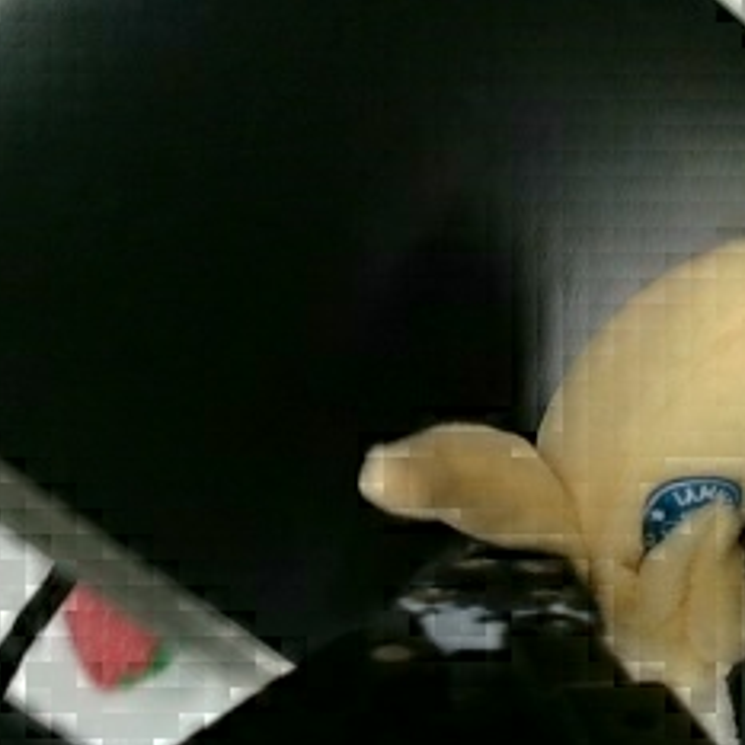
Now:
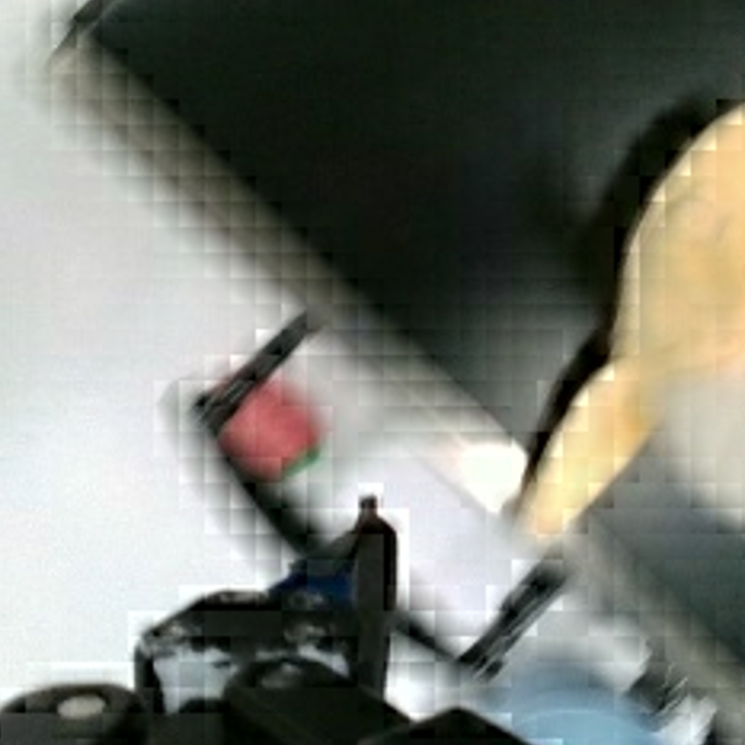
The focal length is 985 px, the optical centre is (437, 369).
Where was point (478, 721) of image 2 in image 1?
on the gripper
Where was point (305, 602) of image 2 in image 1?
on the gripper
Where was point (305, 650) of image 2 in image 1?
on the gripper
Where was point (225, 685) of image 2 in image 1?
on the gripper
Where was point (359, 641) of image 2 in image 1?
on the gripper
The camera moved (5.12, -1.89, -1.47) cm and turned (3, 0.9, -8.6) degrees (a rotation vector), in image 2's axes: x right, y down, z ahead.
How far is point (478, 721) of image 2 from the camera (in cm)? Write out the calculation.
Match in image 1: it moves with the camera, so can't triangulate
Estimated depth ~ 8.6 cm
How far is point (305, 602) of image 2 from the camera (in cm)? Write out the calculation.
Match in image 1: it moves with the camera, so can't triangulate
Estimated depth ~ 12.1 cm
